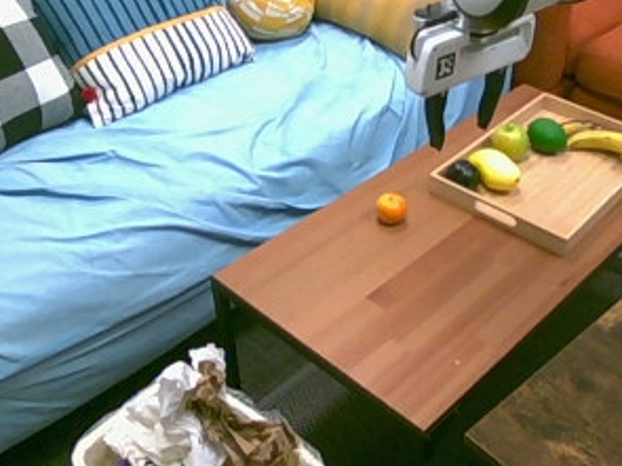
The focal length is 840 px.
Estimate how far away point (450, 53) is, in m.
1.025
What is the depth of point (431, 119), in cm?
109.5
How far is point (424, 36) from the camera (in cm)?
99.8
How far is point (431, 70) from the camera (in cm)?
101.3
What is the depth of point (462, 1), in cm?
87.7
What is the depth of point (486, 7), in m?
0.864
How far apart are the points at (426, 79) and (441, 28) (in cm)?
6.3
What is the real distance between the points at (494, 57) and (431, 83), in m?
0.111
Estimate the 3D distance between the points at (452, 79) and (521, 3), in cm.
20.8
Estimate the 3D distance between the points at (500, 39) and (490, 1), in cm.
22.4
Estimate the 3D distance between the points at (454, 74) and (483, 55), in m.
0.052
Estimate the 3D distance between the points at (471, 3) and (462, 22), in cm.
13.8
